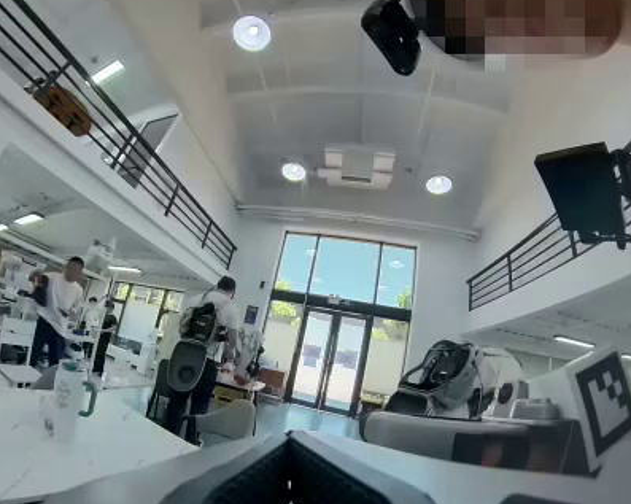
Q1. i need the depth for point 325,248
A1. 6168 mm

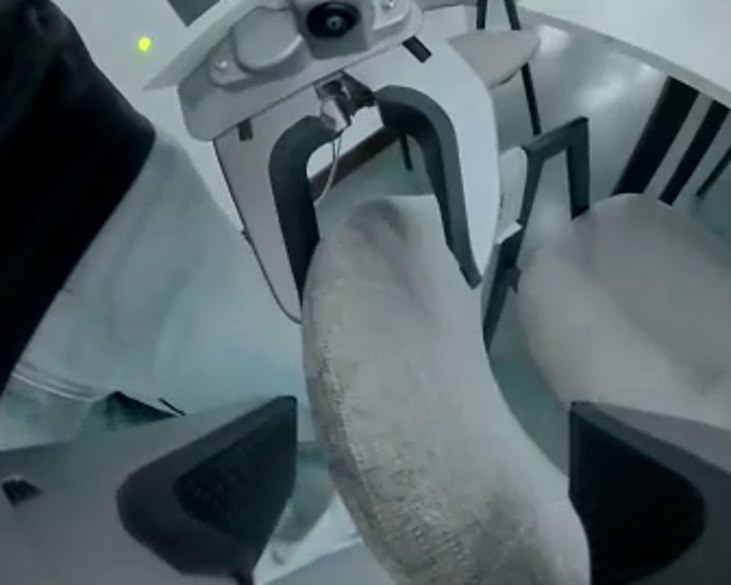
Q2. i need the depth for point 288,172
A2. 129 mm

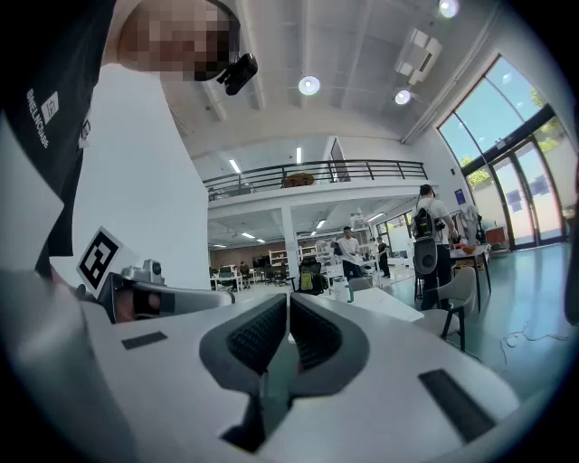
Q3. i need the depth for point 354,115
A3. 3708 mm

